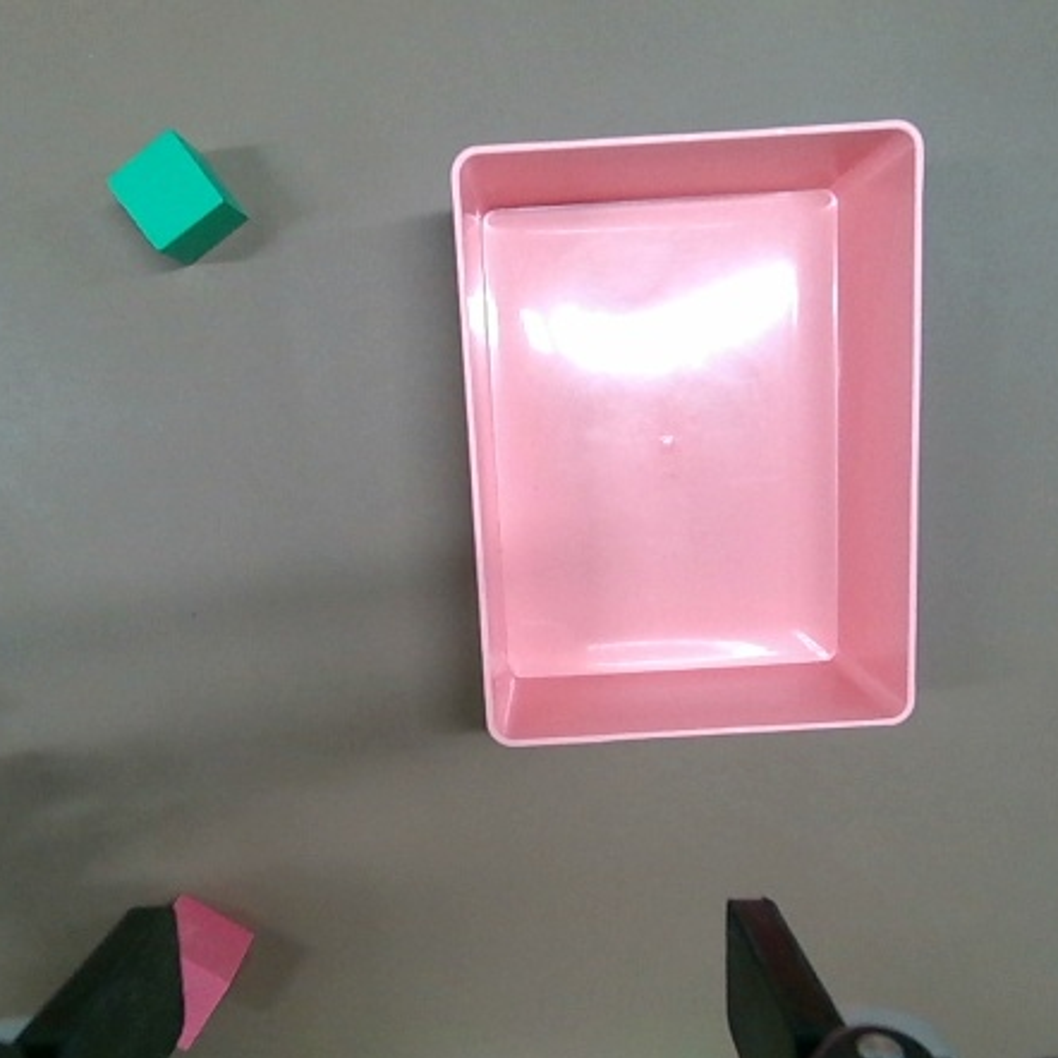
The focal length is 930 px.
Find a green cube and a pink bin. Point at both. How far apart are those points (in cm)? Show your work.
Green cube: pixel (175, 199), depth: about 52.2 cm
Pink bin: pixel (688, 432), depth: about 59.0 cm
Gap in the image plane: about 32.6 cm
Depth gap = 59.0 - 52.2 = 6.8 cm
Distance = sqrt(gap in the image plane^2 + depth gap^2) = sqrt(32.6^2 + 6.8^2) = 33.3 cm
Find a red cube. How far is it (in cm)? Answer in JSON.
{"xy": [211, 961], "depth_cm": 61.3}
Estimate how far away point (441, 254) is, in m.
0.570
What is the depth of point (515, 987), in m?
0.668
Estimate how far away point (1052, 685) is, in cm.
61.8
